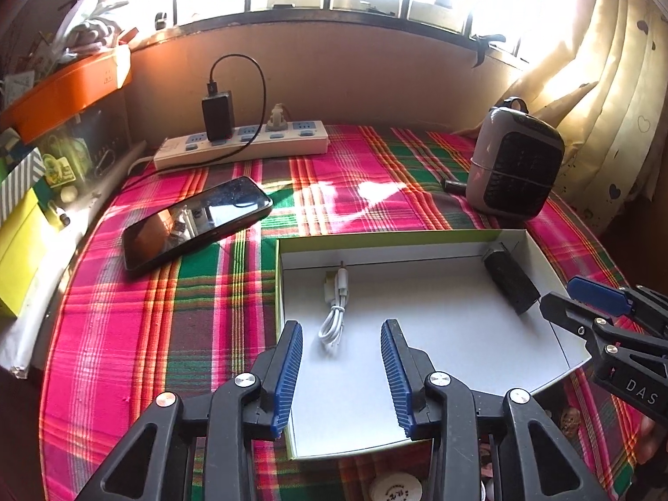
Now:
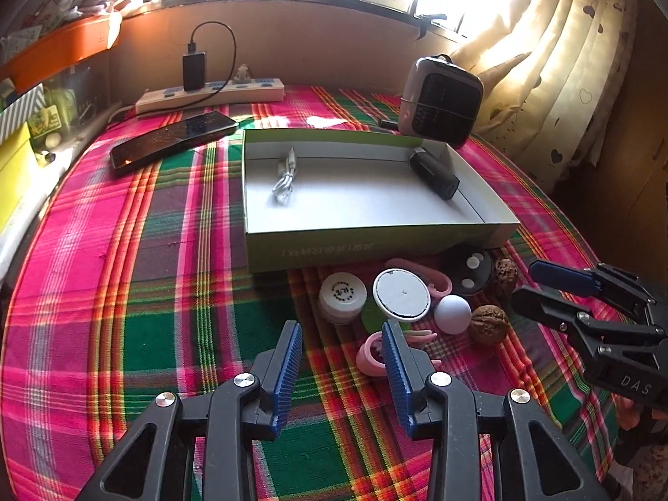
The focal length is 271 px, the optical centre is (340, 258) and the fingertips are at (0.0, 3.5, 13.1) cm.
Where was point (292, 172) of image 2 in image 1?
[343, 303]
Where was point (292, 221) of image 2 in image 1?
[345, 385]
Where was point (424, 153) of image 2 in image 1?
[503, 253]
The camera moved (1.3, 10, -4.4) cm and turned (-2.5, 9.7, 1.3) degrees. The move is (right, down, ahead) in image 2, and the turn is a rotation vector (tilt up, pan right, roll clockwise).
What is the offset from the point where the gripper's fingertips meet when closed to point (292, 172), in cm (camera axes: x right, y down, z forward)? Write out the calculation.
Match in image 1: (343, 303)
Lens distortion: small
With the camera's turn undone = (343, 303) rotated by (2.5, -9.7, -1.3) degrees = (298, 292)
Parallax in y = 292 - 172 = 120 px
Pixels from centre = 292 - 258 = 34 px
Depth = (focal length * move down - pixels from centre * move ahead) / parallax = (271 * 10 - 34 * (-4.4)) / 120 = (2710 - (-149.6)) / 120 = 2859.6 / 120 = 23.8 cm
Right of the camera: about -4.4 cm
Down from the camera: about -7.9 cm
From the fingertips = (right, down, depth) - fingertips = (-4.4, -7.9, 23.8) - (0.0, 3.5, 13.1) = (-4.4, -11.4, 10.7) cm
Between the fingers? no
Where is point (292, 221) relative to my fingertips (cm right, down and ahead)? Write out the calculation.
Match in image 1: (345, 385)
Lens distortion: small
With the camera's turn undone = (345, 385) rotated by (2.5, -9.7, -1.3) degrees = (302, 372)
Parallax in y = 372 - 221 = 151 px
Pixels from centre = 372 - 258 = 114 px
Depth = (focal length * move down - pixels from centre * move ahead) / parallax = (271 * 10 - 114 * (-4.4)) / 151 = (2710 - (-501.6)) / 151 = 3211.6 / 151 = 21.3 cm
Right of the camera: about -3.9 cm
Down from the camera: about -3.0 cm
From the fingertips = (right, down, depth) - fingertips = (-3.9, -3.0, 21.3) - (0.0, 3.5, 13.1) = (-3.9, -6.5, 8.2) cm
Between the fingers? no
